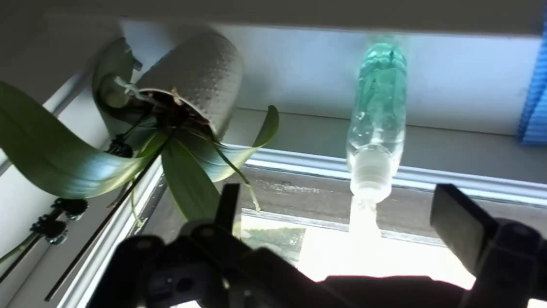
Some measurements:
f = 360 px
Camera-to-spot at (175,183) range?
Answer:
11.6 inches.
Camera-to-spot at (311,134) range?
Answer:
14.8 inches.
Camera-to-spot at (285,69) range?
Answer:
14.0 inches.
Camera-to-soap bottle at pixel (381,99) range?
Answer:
10.9 inches.
